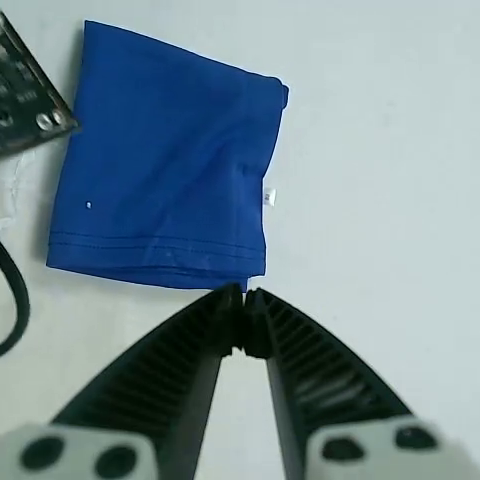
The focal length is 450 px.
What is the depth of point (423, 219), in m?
0.425
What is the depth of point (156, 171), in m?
0.298
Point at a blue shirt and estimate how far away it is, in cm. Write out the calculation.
Position in the image: (168, 190)
Edges: (151, 285), (191, 52)
Size in pixels = √((191 − 151)² + (285 − 52)²) = 236 px
True size ≈ 16.5 cm
Distance from the camera = focal length × true size ÷ size in pixels = 450 × 16.5 ÷ 236 = 31.5 cm
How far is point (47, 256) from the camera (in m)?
0.268
